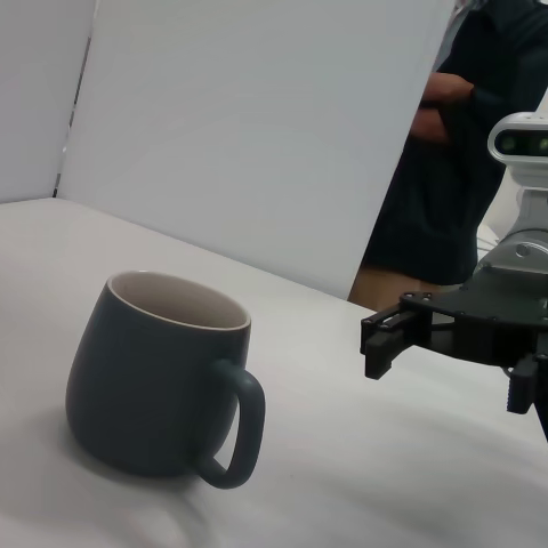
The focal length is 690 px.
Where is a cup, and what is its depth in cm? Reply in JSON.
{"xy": [158, 372], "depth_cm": 34.2}
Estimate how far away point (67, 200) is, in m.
0.92
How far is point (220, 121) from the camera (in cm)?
83.5
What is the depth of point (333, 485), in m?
0.41
